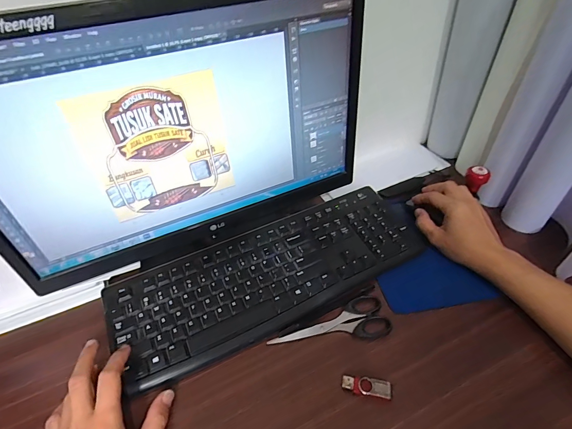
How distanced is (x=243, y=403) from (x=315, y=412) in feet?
0.263

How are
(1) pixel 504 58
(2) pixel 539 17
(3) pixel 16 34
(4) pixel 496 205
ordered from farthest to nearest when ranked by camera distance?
(4) pixel 496 205 > (1) pixel 504 58 > (2) pixel 539 17 > (3) pixel 16 34

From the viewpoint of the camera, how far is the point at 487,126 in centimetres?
57.7

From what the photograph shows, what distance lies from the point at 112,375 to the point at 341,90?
40.8 cm

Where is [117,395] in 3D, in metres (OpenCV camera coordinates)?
(-0.165, 0.177, 0.322)

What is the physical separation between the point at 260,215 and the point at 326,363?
27.6cm

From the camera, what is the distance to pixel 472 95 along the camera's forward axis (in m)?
0.577

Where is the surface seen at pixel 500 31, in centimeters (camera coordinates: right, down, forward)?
(32.5, -27.7, 49.8)

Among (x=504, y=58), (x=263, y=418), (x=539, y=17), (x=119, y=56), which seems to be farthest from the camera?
(x=504, y=58)

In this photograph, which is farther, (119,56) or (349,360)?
(349,360)

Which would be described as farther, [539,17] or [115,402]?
[539,17]

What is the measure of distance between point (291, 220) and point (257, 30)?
0.273 metres

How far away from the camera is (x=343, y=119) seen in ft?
1.440

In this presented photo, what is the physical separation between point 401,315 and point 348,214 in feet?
0.563

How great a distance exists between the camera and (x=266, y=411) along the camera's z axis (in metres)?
0.359

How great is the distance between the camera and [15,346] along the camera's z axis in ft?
1.518

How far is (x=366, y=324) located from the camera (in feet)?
1.366

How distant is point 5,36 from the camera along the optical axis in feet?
0.818

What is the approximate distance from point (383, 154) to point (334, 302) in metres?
0.470

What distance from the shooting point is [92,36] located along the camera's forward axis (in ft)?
0.897

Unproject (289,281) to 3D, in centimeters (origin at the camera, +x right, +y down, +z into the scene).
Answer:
(0.5, 9.1, 44.7)

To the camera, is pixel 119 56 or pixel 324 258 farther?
pixel 324 258

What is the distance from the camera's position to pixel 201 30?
1.002ft
